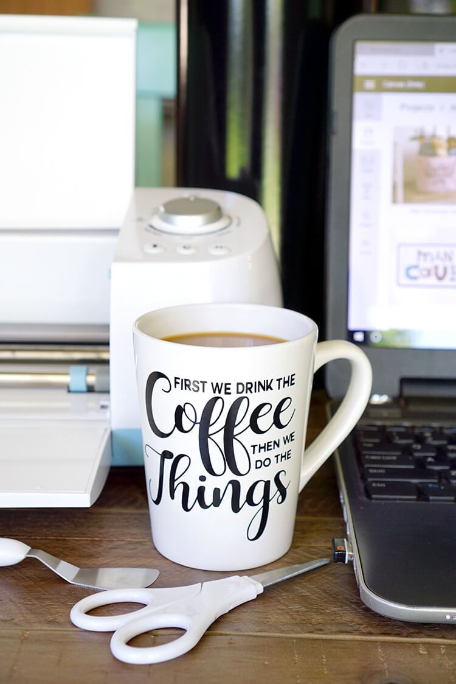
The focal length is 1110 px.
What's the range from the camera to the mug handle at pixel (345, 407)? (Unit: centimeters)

55 cm

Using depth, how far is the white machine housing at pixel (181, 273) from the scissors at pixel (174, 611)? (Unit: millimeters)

188 mm

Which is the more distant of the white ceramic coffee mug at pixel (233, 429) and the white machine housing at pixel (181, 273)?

the white machine housing

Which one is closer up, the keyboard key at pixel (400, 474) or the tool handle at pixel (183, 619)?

the tool handle

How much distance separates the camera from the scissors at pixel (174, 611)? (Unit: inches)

19 in

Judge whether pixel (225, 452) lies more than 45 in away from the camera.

nope

